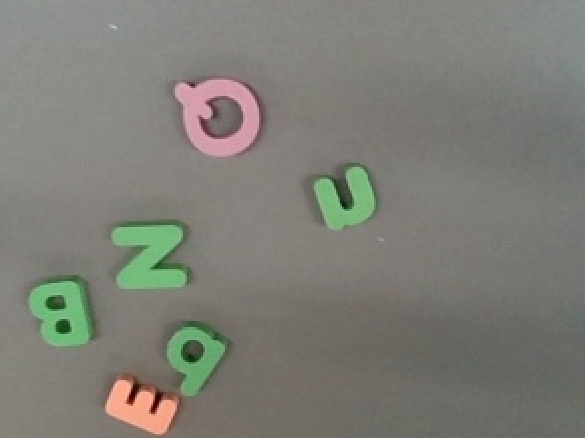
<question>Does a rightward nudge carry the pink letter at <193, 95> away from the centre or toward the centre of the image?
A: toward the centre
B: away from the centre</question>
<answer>A</answer>
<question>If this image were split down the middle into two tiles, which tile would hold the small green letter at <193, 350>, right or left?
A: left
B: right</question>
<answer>A</answer>
